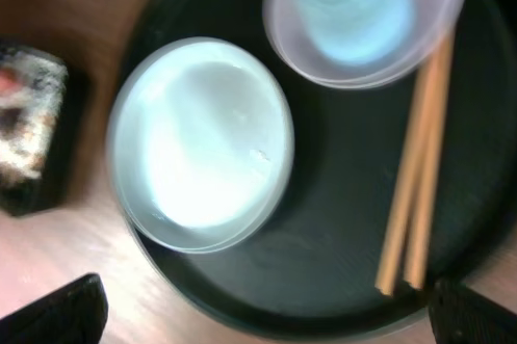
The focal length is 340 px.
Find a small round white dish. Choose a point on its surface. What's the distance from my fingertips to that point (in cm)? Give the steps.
Where the fingertips would meet: at (262, 293), depth ≈ 9.5 cm
Small round white dish: at (200, 139), depth ≈ 32.4 cm
Forward = object depth − fingertip depth = 32.4 − 9.5 = 22.9 cm
Right of the fingertips ≈ -6.0 cm
Down from the fingertips ≈ -6.3 cm
Total distance = √(forward² + right² + down²) = √(22.9² + (-6.0)² + (-6.3)²) = 24.5 cm
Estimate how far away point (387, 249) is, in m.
0.247
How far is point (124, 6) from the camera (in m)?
0.384
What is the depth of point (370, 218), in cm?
25.7
